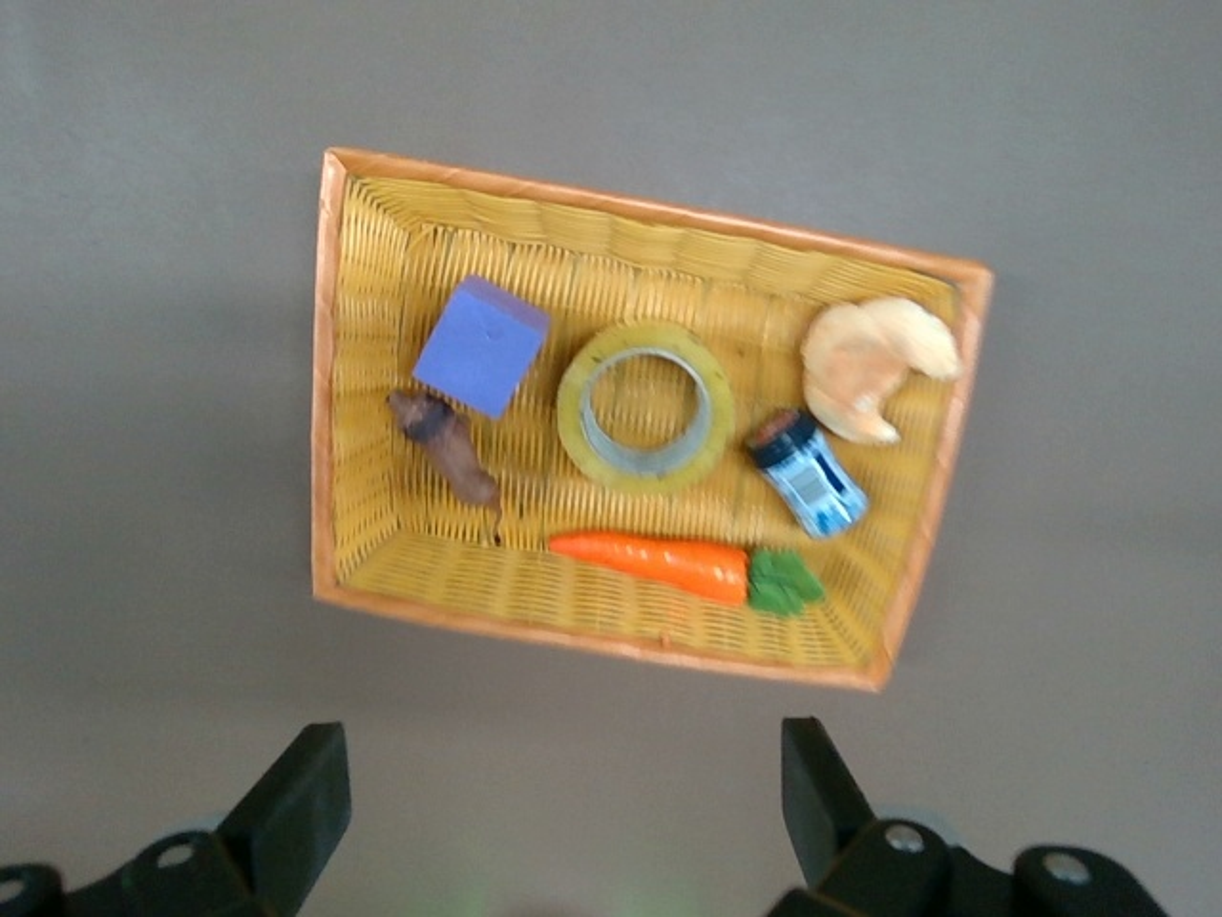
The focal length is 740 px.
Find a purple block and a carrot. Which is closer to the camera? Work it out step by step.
Purple block: pixel (485, 342), depth: about 44.2 cm
Carrot: pixel (707, 568), depth: about 51.9 cm
Depths: 44.2 < 51.9
Closer to the camera: purple block
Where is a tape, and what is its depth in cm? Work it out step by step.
Pixel: (669, 469)
Opposite edges: (558, 408), (734, 408)
Size in pixels = 734 - 558 = 176 px
Actual size: about 11.1 cm
Depth = focal length * actual size / size in pixels = 740 * 11.1 / 176 = 46.7 cm
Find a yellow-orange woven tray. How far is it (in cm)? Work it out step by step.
Pixel: (409, 228)
Opposite edges: (314, 373), (948, 485)
Size in pixels = sqrt((948 - 314)^2 + (485 - 373)^2) = 644 px
Actual size: about 39.8 cm
Depth = focal length * actual size / size in pixels = 740 * 39.8 / 644 = 45.7 cm
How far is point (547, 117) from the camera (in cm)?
47.0
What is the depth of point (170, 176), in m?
0.48
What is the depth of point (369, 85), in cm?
46.5
